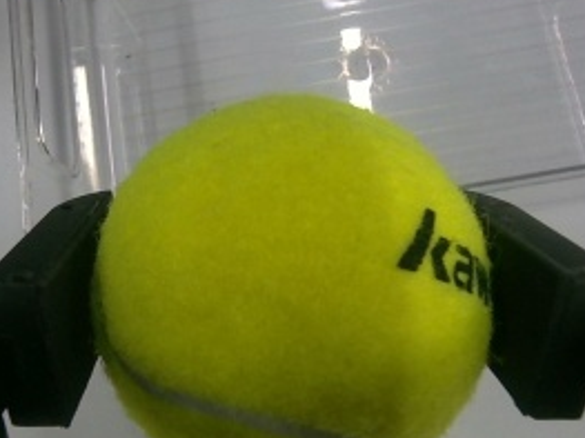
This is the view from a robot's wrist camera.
Depth estimate for the surface at (325, 143), please. A rough figure will do.

7 cm.

I'm trying to figure out if the surface at (78, 81) or the surface at (187, 259) is closer to the camera. Which?

The surface at (187, 259).

Estimate the camera's range to the ball at (290, 290). A rough figure will do.

6 cm.

